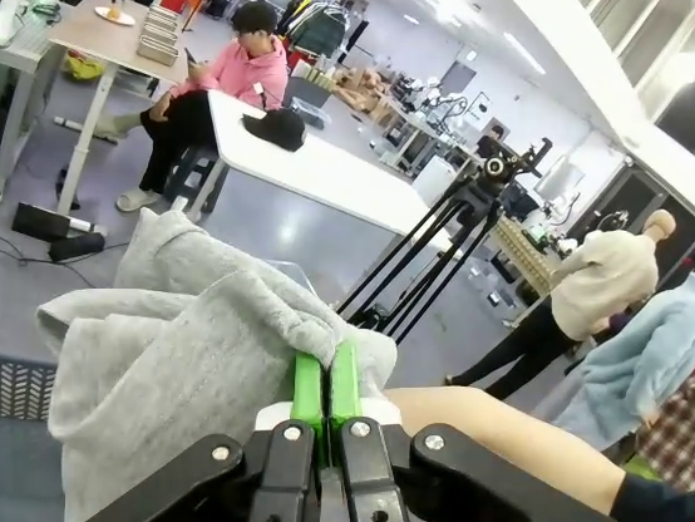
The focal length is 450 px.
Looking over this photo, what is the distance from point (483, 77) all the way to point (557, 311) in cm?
487.1

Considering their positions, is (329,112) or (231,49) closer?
(231,49)

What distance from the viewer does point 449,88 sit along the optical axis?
6.254 m

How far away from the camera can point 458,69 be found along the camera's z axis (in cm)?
611.7

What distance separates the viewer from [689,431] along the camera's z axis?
137.1 centimetres

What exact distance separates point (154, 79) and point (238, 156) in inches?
94.63

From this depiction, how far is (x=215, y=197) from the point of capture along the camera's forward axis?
264.3 cm

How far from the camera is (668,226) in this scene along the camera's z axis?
81.13 inches

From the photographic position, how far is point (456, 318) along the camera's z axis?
3.617m

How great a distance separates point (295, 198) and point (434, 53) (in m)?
4.100

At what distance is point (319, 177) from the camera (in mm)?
1615

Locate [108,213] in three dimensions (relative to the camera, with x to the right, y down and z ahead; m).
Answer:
(-1.211, -0.239, 2.089)

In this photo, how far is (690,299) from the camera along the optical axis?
126.5 centimetres

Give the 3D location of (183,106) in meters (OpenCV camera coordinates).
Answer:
(-0.798, -0.755, 2.041)

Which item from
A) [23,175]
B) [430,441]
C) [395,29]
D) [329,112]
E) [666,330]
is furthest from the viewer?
[395,29]

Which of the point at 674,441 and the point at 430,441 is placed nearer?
the point at 430,441

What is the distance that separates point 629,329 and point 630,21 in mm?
4756

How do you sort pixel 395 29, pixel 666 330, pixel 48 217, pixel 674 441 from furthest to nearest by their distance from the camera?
pixel 395 29
pixel 48 217
pixel 674 441
pixel 666 330

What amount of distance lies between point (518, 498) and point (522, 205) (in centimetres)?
567.6

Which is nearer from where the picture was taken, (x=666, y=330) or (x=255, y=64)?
(x=666, y=330)

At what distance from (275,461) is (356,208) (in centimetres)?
155.4

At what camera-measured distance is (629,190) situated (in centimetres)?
538.2

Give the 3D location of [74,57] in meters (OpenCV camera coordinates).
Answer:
(-1.924, -1.437, 2.584)
